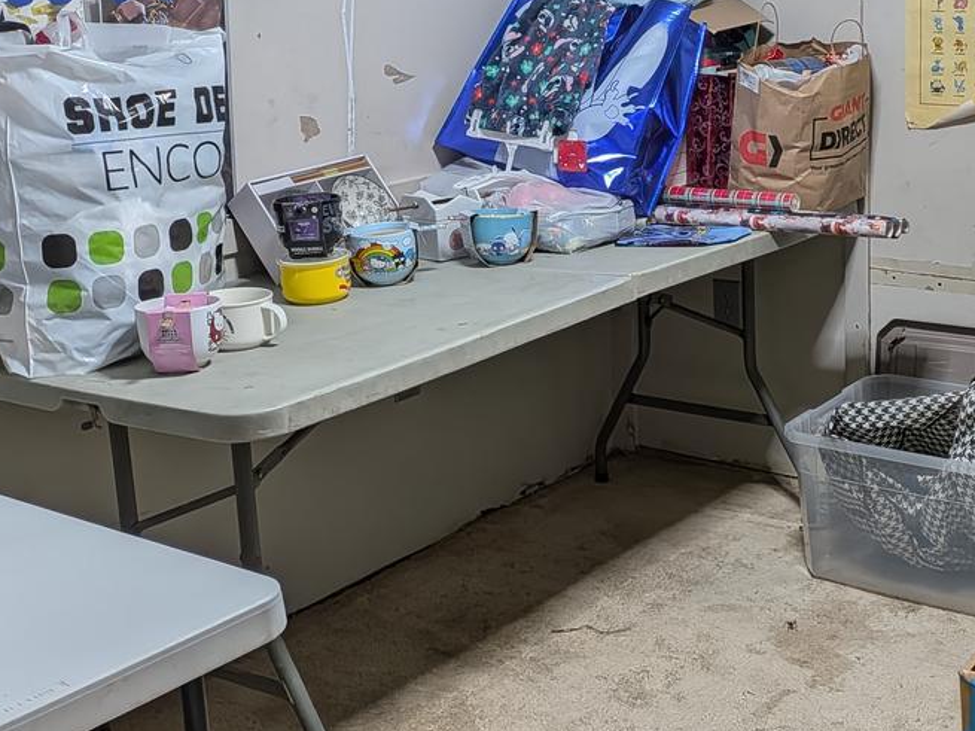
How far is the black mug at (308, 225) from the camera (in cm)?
286.1
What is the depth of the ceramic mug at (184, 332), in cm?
252.8
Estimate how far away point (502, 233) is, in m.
3.058
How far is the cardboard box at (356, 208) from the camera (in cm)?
315.7
